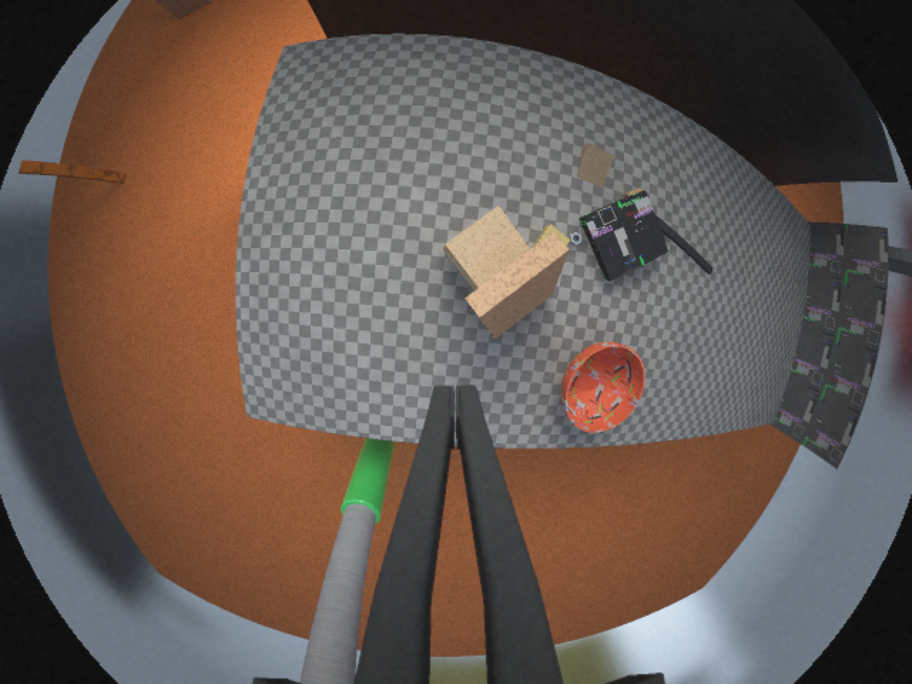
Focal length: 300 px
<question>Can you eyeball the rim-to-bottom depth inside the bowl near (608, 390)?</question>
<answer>~7.2 cm</answer>
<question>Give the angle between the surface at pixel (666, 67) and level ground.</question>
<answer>~90°</answer>
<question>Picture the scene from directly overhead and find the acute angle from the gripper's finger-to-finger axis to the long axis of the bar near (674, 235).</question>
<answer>~24°</answer>
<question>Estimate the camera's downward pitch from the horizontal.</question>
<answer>~75°</answer>
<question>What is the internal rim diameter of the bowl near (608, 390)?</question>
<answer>~15.4 cm</answer>
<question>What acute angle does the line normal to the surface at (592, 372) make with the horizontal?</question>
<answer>~90°</answer>
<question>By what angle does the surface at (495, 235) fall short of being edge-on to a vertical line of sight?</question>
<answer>~90°</answer>
